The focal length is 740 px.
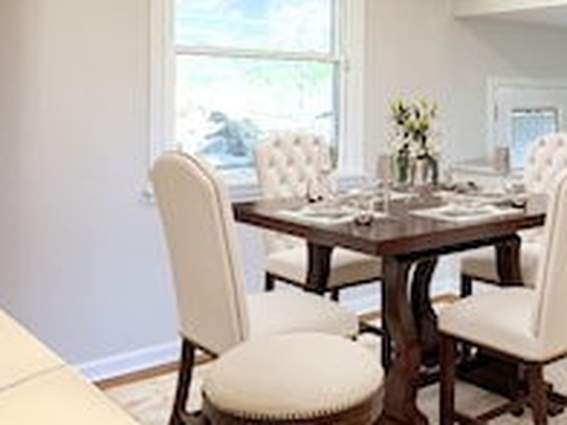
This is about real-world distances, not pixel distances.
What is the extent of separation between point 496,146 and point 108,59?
106 inches

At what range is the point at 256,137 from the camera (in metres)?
4.28

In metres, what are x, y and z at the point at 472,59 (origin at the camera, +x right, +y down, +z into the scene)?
(1.32, -1.06, 4.93)

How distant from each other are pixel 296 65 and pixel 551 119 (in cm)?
237

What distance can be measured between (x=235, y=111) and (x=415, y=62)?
1.26 meters

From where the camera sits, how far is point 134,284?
4.01m

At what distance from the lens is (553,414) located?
2.95 meters

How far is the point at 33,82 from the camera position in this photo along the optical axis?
3.68 meters

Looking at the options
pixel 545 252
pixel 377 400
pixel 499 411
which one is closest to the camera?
pixel 377 400

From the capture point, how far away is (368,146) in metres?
4.55

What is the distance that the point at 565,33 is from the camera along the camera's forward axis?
549cm

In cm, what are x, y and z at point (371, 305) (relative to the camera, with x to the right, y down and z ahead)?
(58, 56, 467)

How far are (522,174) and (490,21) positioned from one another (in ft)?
4.59

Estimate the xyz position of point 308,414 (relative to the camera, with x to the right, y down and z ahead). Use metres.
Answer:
(0.08, 0.44, 1.77)

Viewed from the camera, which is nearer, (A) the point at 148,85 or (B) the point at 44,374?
(B) the point at 44,374

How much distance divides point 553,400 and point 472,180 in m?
1.54

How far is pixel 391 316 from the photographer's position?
282 centimetres

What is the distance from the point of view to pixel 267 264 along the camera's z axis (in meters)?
3.65

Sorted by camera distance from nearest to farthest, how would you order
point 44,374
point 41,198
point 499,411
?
point 44,374, point 499,411, point 41,198

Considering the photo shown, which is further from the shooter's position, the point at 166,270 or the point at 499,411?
the point at 166,270

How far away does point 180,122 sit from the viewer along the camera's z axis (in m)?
4.08

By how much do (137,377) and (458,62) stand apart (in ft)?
8.88
